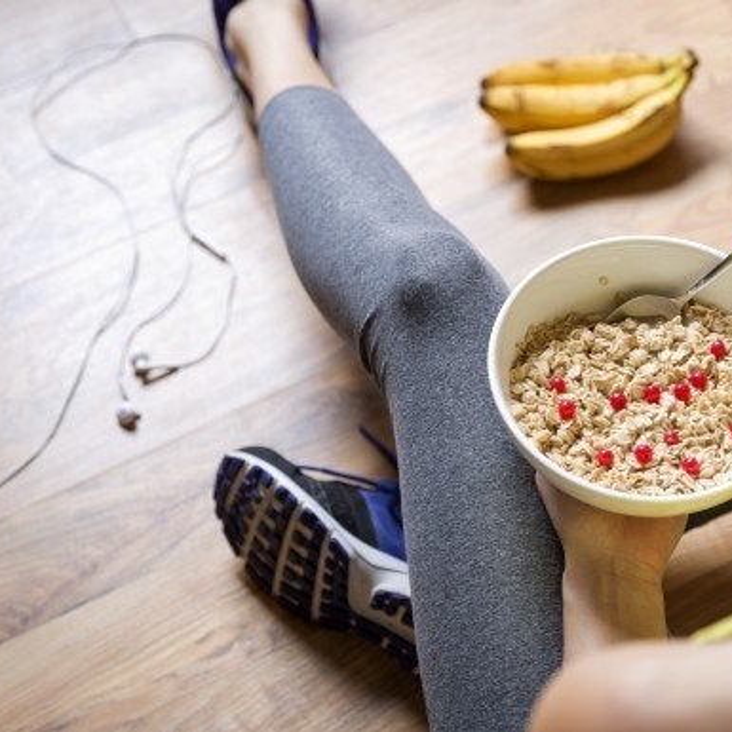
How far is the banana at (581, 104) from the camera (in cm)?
137.7
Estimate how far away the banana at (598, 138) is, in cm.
135.4
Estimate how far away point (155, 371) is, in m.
1.317
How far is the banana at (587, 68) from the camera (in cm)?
140.7
